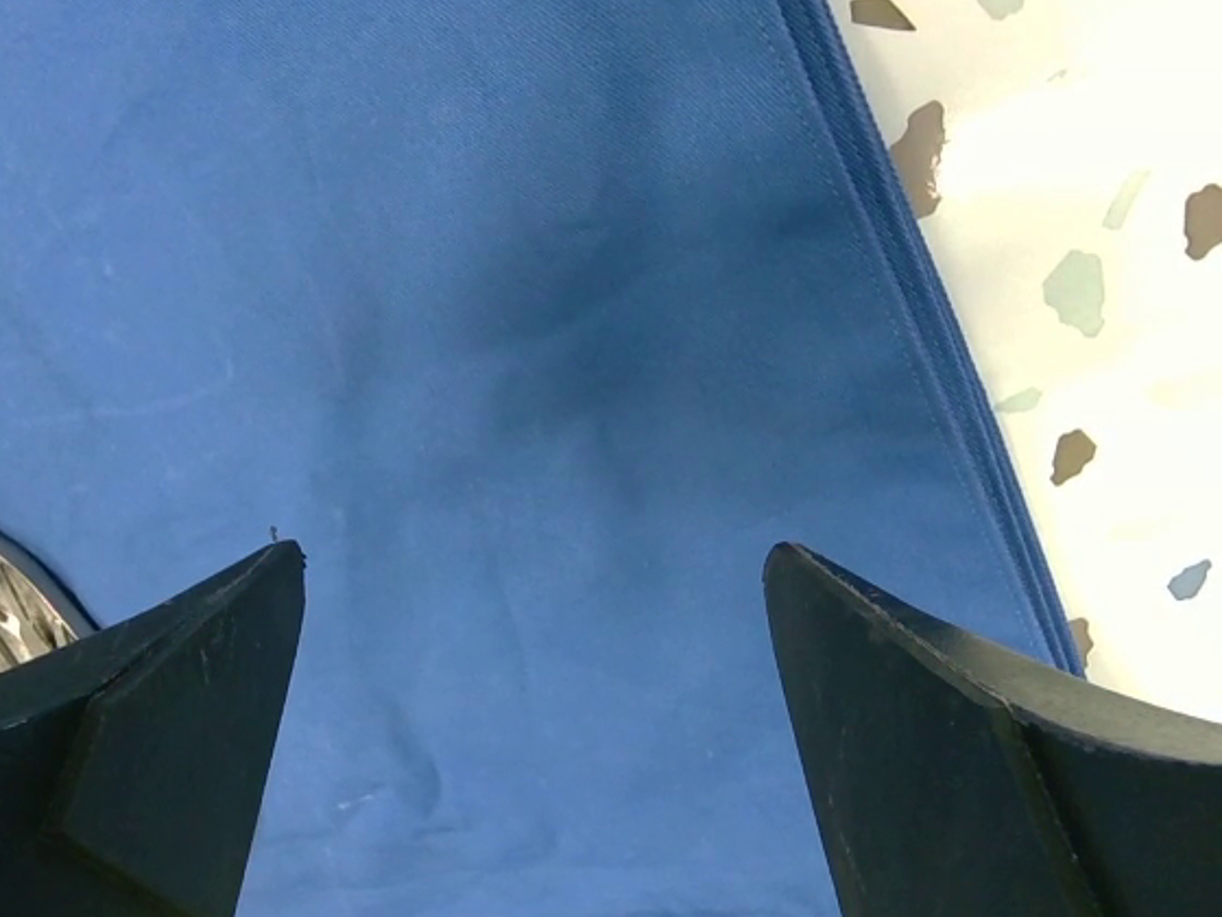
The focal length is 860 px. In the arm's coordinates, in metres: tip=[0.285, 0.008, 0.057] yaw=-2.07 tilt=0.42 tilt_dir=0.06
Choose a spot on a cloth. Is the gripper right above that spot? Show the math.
Cloth: pixel (483, 249)
Where the gripper would land: (583, 441)
Error right in the picture ≈ -0.020 m
Error up in the picture ≈ 0.041 m
Picture right, in the arm's axes = (cos(yaw), sin(yaw)) = (cos(-2.07), sin(-2.07)) = (-0.479, -0.878)
Picture up, in the arm's axes = (-sin(yaw), cos(yaw)) = (0.878, -0.479)
Move = error right × picture right + error up × picture up = -0.020 × (-0.479, -0.878) + 0.041 × (0.878, -0.479) = (0.046, -0.002) m
Goal = tip + move = (0.285, 0.008) + (0.046, -0.002) = (0.331, 0.006) m
Length of the move = √(0.046² + (-0.002)²) = 0.046 m
Lined up (within 0.02 m)? 0.046 ≥ 0.02, so no
